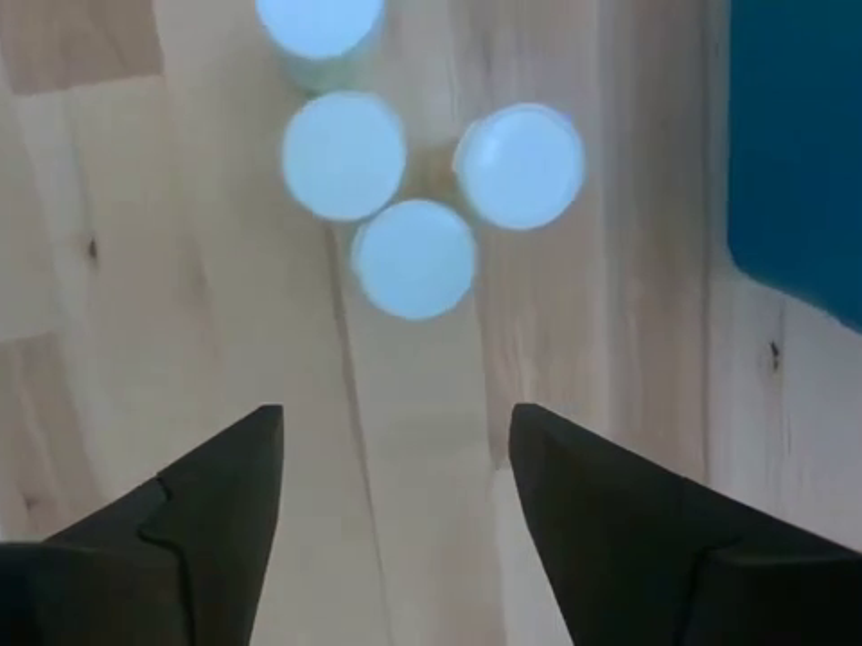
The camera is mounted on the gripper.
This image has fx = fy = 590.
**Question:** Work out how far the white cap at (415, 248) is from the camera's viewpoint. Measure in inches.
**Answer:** The white cap at (415, 248) lies at roughly 5.0 in from the camera.

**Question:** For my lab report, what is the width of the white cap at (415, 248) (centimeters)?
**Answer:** In reality, the white cap at (415, 248) is 2.7 cm wide.

